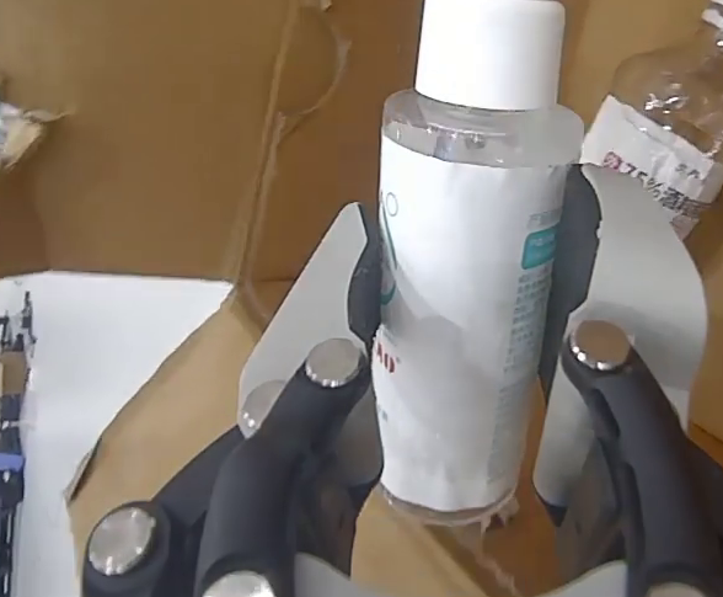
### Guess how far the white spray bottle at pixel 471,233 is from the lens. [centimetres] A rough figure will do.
Approx. 10 centimetres.

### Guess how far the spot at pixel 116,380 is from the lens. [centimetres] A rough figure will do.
Approx. 340 centimetres.

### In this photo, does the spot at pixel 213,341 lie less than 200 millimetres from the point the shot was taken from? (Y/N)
N.

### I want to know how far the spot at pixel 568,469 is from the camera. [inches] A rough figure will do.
Approx. 3 inches.

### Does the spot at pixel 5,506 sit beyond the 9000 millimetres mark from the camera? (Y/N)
N.

